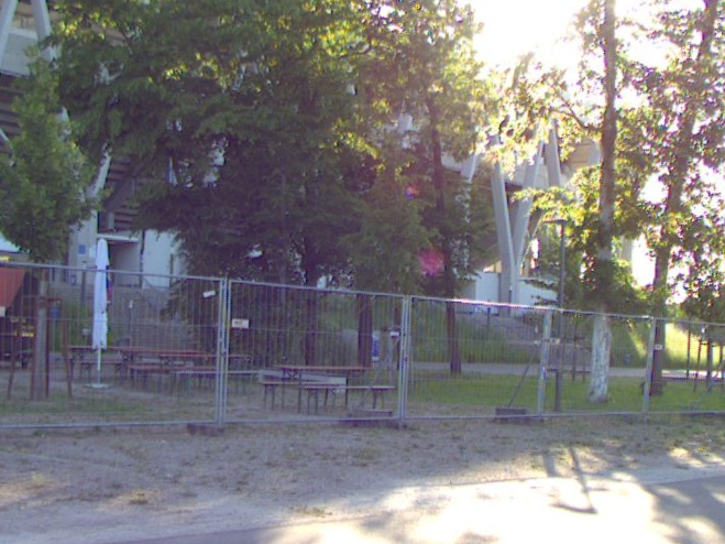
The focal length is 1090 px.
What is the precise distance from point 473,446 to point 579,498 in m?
3.71

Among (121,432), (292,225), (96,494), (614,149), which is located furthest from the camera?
(292,225)

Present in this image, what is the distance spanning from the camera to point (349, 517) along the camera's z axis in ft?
27.5

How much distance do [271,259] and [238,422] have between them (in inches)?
656

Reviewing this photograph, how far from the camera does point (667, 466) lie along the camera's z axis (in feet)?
43.4

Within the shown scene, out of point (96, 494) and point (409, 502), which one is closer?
point (96, 494)

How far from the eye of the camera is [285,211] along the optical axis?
97.7 ft

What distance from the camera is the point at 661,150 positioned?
1268 inches

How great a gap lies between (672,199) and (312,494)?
66.6 ft

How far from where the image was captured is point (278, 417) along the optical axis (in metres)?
16.7

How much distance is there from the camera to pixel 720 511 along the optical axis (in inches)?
395

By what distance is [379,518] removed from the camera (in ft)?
27.9

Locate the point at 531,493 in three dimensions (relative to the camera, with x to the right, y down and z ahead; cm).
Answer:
(158, 200, 1027)

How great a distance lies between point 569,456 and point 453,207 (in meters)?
25.8

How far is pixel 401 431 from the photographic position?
15.4 m

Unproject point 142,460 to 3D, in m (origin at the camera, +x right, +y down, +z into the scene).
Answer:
(-2.26, 1.86, 10.91)

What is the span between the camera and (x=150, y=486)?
9293 millimetres

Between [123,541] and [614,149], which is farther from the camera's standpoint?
[614,149]

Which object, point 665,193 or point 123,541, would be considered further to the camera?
point 665,193

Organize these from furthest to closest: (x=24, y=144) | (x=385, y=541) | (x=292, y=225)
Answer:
(x=292, y=225) > (x=24, y=144) > (x=385, y=541)

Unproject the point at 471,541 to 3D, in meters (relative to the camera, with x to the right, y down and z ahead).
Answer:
(0.77, 1.84, 7.74)

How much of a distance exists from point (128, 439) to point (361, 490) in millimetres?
3575

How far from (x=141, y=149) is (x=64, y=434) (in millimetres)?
17054
